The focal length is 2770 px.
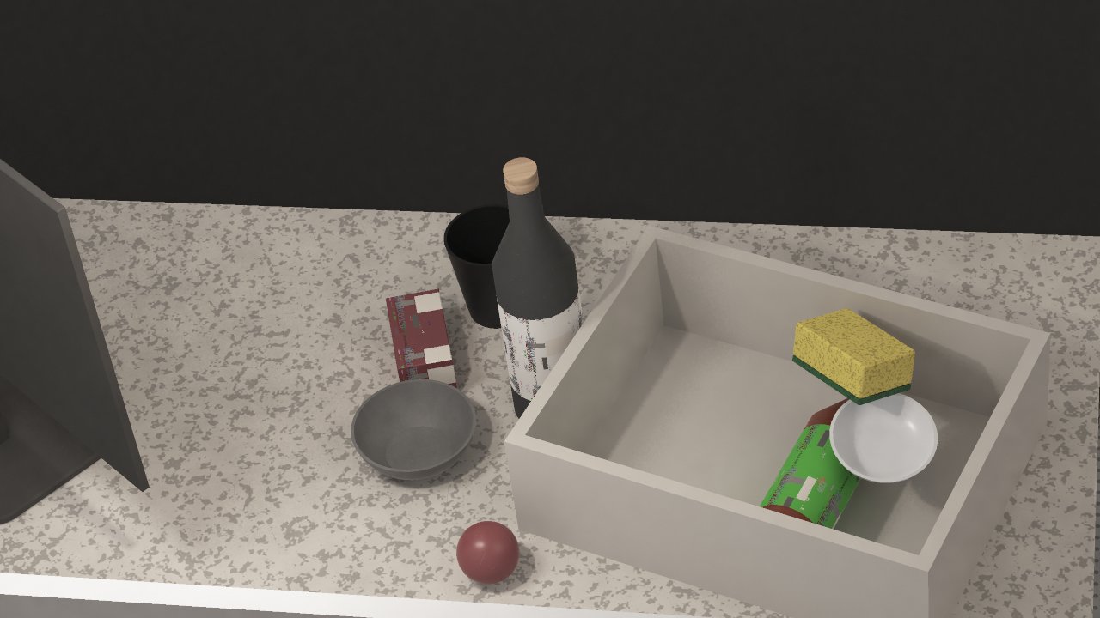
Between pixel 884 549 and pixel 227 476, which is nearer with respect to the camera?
pixel 884 549

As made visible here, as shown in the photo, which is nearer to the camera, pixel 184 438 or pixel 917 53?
pixel 184 438

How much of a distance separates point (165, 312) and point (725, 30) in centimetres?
65.6

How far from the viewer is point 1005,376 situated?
2.531m

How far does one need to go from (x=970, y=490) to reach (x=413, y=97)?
36.98 inches

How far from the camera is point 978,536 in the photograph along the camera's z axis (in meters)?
2.435

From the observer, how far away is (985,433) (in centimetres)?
240.7

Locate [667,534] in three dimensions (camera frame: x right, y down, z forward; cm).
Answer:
(10.3, 19.9, 243.9)

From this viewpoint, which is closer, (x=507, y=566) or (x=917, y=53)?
(x=507, y=566)

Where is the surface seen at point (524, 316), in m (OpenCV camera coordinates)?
(-0.023, 0.007, 2.519)

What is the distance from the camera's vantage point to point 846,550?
91.95 inches

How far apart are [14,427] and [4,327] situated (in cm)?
21.4

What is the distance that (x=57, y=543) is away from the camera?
2.585m

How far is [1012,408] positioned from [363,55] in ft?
3.034

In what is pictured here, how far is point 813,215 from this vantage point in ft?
10.110

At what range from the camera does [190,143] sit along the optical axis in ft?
10.358

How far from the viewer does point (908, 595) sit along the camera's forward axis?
2338 millimetres
